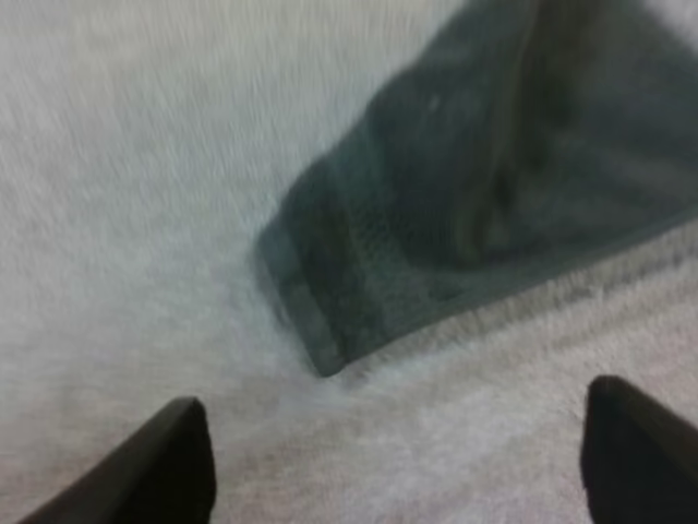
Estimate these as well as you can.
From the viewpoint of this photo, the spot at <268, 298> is 11.7 inches away.
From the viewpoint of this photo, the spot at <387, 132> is 13.0 inches away.
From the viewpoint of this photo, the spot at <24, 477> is 10.4 inches away.
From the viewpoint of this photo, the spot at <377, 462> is 11.0 inches away.
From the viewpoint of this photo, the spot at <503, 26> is 14.1 inches away.
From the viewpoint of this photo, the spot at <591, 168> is 13.3 inches away.
